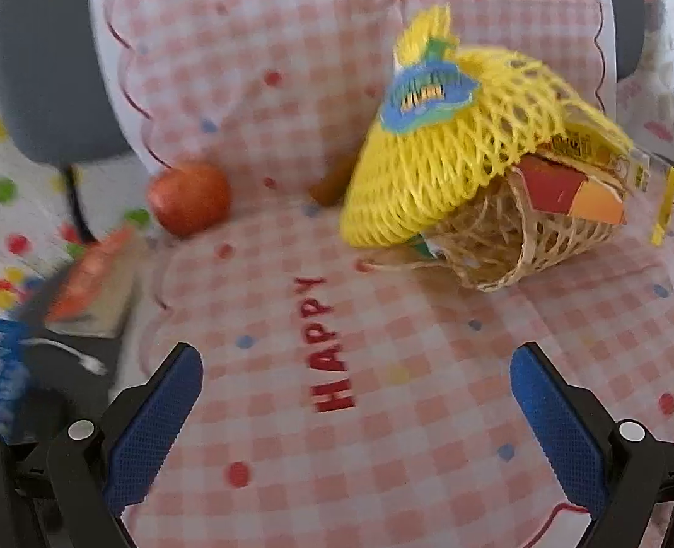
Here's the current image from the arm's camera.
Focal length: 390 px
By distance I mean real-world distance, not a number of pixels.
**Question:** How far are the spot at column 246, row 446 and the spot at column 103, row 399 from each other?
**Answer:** That's roughly 11.5cm.

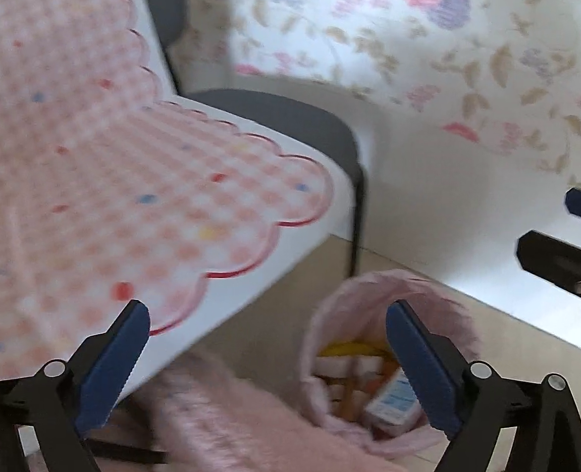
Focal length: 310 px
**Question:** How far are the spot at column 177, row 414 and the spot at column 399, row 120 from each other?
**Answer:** That's roughly 61.4cm.

